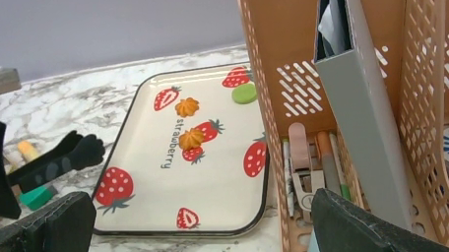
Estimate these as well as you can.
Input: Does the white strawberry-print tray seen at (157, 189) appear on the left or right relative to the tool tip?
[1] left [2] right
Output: [1]
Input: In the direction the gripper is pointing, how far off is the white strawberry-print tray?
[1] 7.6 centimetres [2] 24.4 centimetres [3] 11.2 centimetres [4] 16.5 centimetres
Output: [2]
